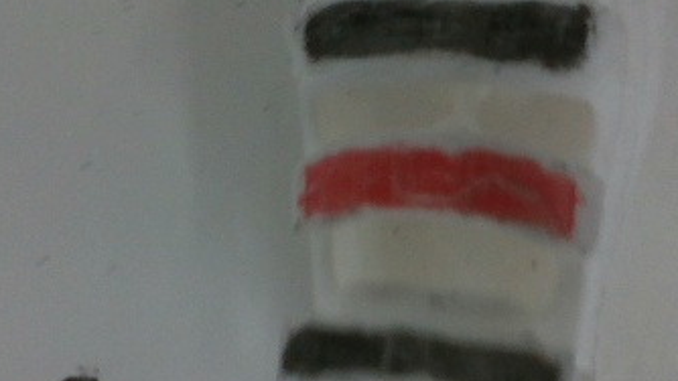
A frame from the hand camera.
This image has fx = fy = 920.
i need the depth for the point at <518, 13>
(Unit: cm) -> 12.5
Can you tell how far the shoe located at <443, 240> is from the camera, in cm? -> 12.4
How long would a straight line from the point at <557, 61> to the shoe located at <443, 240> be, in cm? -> 2.9
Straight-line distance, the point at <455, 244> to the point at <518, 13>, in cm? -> 3.2
